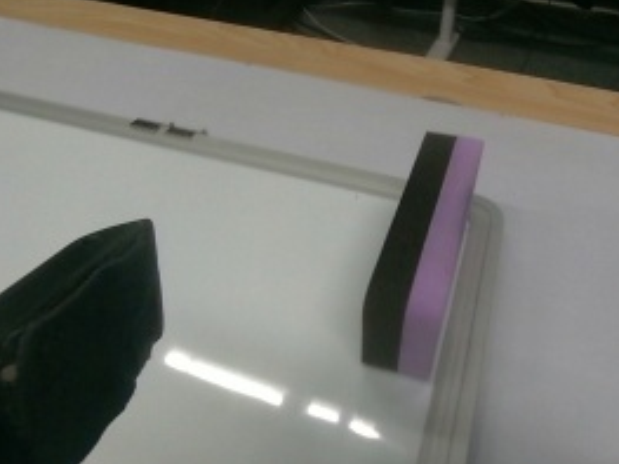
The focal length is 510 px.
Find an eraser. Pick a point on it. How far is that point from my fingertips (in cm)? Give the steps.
Where the fingertips would meet: at (397, 241), depth ≈ 11.2 cm
Eraser: at (422, 253), depth ≈ 19.2 cm
Forward = object depth - fingertip depth = 19.2 - 11.2 = 8.0 cm
Right of the fingertips ≈ 1.6 cm
Down from the fingertips ≈ 0.9 cm
Total distance = √(forward² + right² + down²) = √(8.0² + 1.6² + 0.9²) = 8.2 cm
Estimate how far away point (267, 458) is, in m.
0.19
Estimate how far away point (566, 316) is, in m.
0.24
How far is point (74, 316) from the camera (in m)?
0.06
